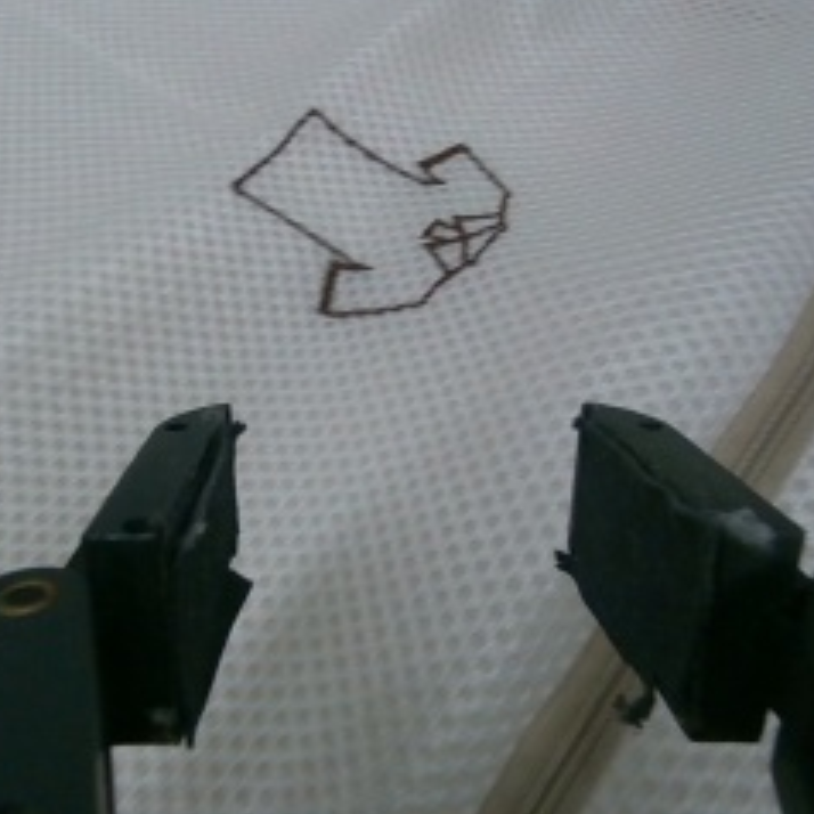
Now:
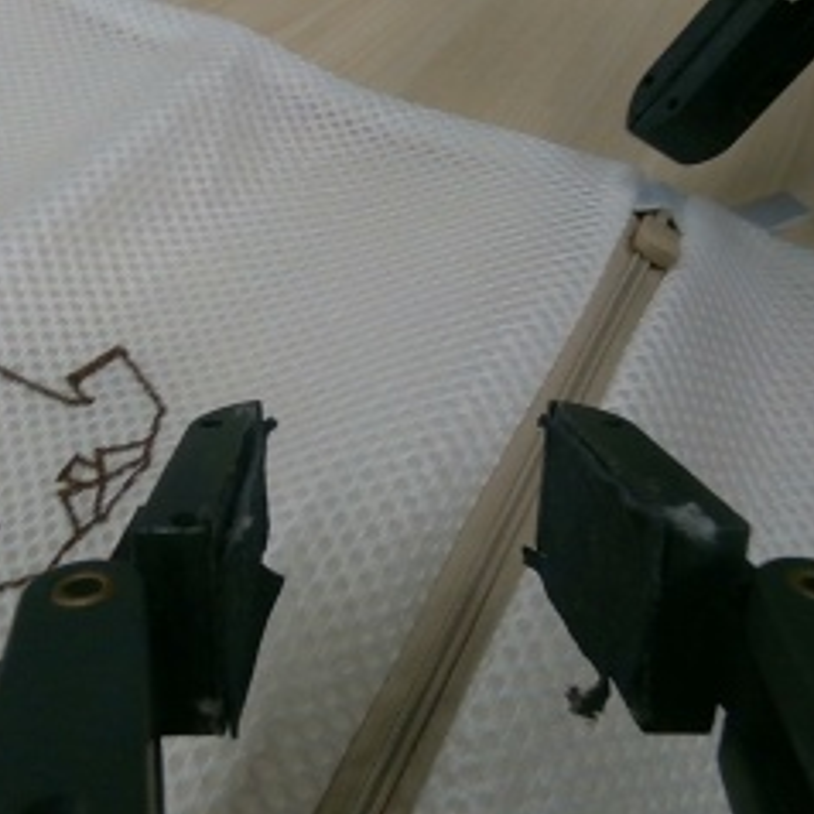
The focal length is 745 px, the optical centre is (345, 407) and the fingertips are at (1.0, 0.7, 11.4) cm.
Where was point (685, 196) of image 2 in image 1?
out of view
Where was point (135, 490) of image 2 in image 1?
[499, 243]
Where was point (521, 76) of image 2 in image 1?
out of view
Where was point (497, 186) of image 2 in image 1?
[811, 42]
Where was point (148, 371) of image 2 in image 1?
[490, 164]
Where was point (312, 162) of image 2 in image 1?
[625, 11]
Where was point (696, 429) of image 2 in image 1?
out of view
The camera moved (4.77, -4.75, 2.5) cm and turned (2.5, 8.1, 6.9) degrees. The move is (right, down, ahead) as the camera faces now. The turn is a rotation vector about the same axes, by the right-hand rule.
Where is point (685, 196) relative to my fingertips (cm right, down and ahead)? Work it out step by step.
Same point in image 1: out of view, so can't triangulate
Estimated depth ≈ 20.5 cm
Right of the camera = (x - centre x) · depth / focal length = (685 - 345) · 20.5 / 745 = 9.4 cm
Down from the camera = (y - centre y) · depth / focal length = (196 - 407) · 20.5 / 745 = -5.8 cm
From the fingertips = (right, down, depth) - fingertips = (9.4, -5.8, 20.5) - (1.0, 0.7, 11.4) = (8.4, -6.5, 9.1) cm
Would closing now pinch that exact spot? no
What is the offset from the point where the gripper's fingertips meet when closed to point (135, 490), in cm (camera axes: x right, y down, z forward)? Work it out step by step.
Same point in image 1: (499, 243)
Lens distortion: small
With the camera's turn undone = (499, 243) rotated by (-2.5, -8.1, -6.9) degrees = (373, 269)
Parallax in x = 373 - 135 = 238 px
Pixels from centre = 373 - 345 = 28 px
Depth = (focal length · move right - pixels from centre · move ahead) / parallax = (745 · 4.77 - 28 · 2.5) / 238 = (3553.65 - 70) / 238 = 3483.65 / 238 = 14.6 cm
Right of the camera = (x - centre x) · depth / focal length = (135 - 345) · 14.6 / 745 = -4.1 cm
Down from the camera = (y - centre y) · depth / focal length = (490 - 407) · 14.6 / 745 = 1.6 cm
From the fingertips = (right, down, depth) - fingertips = (-4.1, 1.6, 14.6) - (1.0, 0.7, 11.4) = (-5.1, 0.9, 3.2) cm
Would closing now pinch that exact spot? no
